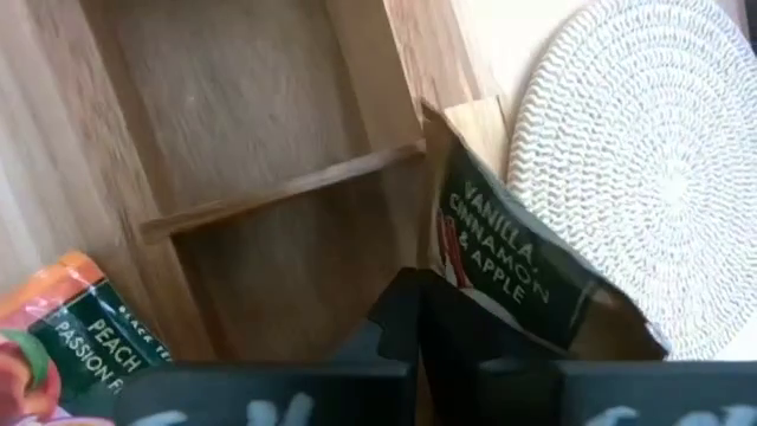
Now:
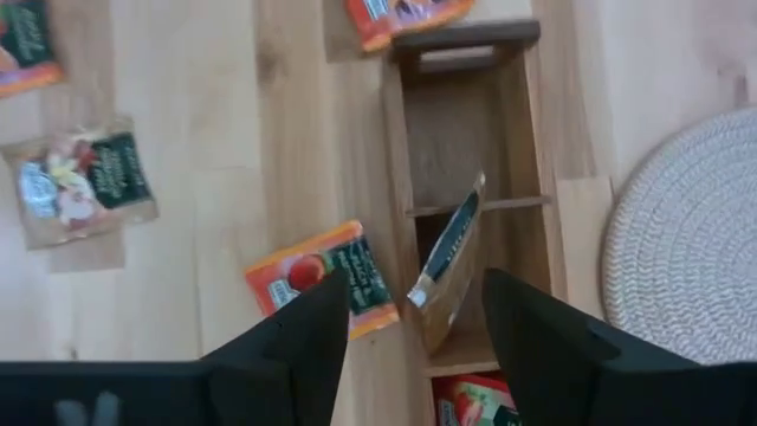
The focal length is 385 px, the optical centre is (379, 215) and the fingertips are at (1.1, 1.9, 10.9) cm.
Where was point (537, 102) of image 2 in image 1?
out of view
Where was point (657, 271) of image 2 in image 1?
[571, 215]
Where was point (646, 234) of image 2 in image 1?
[553, 170]
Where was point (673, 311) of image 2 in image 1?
[594, 261]
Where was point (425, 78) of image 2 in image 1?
out of view
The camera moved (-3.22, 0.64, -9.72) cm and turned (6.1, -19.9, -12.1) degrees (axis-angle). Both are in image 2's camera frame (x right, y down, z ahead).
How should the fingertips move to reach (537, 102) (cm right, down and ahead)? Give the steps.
Same point in image 1: out of view, so can't triangulate
Estimated depth: about 18.8 cm
Right of the camera = (x - centre x) * depth / focal length = (537 - 379) * 18.8 / 385 = 7.7 cm
Down from the camera = (y - centre y) * depth / focal length = (102 - 215) * 18.8 / 385 = -5.5 cm
From the fingertips = (right, down, depth) - fingertips = (7.7, -5.5, 18.8) - (1.1, 1.9, 10.9) = (6.6, -7.4, 7.9) cm
Between the fingers? no
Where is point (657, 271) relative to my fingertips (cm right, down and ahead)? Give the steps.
Same point in image 1: (571, 215)
Lens distortion: small
With the camera's turn undone = (571, 215) rotated by (-6.1, 19.9, 12.1) degrees = (776, 333)
Shift in x = 776 - 657 = 119 px
Pixels from centre = 776 - 379 = 397 px
Depth = (focal length * move right - pixels from centre * move ahead) / shift = (385 * (-3.22) - 397 * (-9.72)) / 119 = (-1239.7 - (-3858.84)) / 119 = 2619.14 / 119 = 22.0 cm
Right of the camera: about 16.1 cm
Down from the camera: about 3.2 cm
From the fingertips = (right, down, depth) - fingertips = (16.1, 3.2, 22.0) - (1.1, 1.9, 10.9) = (15.0, 1.3, 11.1) cm
Between the fingers? no
